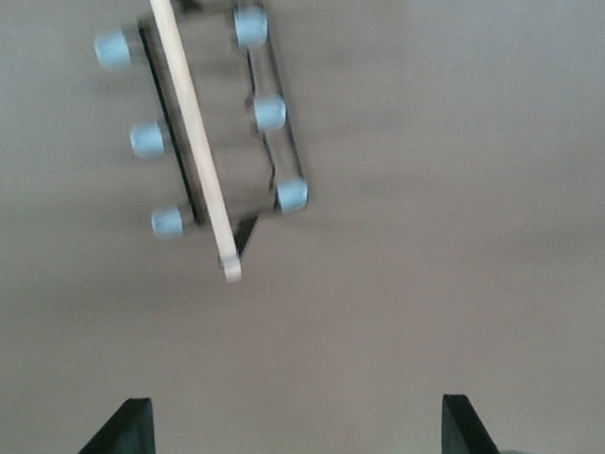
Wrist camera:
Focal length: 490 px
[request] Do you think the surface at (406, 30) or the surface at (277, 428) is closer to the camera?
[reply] The surface at (406, 30)
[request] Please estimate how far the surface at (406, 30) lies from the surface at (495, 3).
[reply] 10.1 cm
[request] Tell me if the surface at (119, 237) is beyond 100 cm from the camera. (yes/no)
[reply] No
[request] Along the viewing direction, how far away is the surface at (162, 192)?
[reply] 57.0 cm
